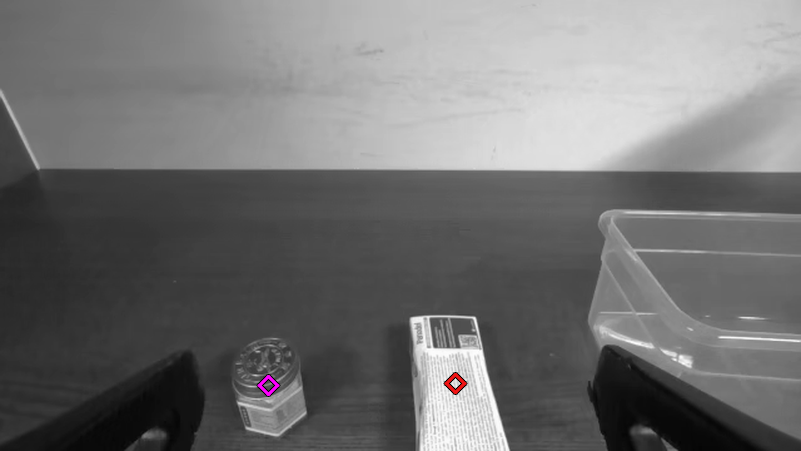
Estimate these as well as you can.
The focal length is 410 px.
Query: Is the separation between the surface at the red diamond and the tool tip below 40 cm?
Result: Yes.
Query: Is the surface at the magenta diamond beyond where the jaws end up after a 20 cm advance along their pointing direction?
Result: No.
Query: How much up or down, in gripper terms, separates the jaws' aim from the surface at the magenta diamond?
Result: Down: 11.6 cm.
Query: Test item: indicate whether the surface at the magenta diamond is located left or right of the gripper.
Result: Left.
